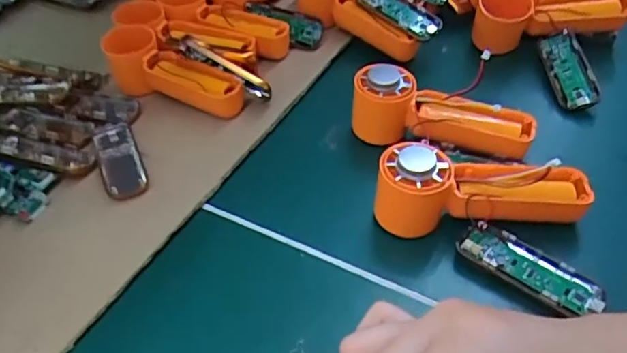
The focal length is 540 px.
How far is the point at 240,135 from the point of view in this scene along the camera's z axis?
0.426m

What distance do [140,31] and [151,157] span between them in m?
0.119

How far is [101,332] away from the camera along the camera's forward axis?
0.309 metres

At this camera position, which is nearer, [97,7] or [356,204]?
[356,204]

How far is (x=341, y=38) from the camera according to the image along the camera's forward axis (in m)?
0.504

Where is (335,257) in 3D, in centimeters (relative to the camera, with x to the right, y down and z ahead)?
(1.4, 5.1, 33.9)

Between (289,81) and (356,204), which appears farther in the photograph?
(289,81)

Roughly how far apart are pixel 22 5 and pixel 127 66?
0.791ft

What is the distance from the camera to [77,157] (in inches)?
16.10

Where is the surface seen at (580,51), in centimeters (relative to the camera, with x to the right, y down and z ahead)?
(22.0, -10.3, 44.7)

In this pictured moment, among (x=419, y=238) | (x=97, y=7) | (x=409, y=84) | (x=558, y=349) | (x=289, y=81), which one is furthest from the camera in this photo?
(x=97, y=7)

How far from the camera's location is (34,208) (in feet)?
1.215

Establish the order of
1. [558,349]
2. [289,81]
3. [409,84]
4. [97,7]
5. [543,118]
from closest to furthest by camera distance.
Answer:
[558,349] < [409,84] < [543,118] < [289,81] < [97,7]

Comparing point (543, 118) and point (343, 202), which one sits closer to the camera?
point (343, 202)

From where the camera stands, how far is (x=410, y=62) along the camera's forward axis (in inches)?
19.08

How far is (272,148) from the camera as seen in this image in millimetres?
411

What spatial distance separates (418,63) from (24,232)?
344mm

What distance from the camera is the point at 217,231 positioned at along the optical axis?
0.360 m

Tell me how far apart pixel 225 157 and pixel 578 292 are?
0.831 ft

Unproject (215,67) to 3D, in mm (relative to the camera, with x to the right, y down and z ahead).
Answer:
(-76, -85, 424)

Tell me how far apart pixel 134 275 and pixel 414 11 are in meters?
0.321

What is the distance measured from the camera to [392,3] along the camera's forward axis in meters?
0.484

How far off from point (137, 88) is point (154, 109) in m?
0.035
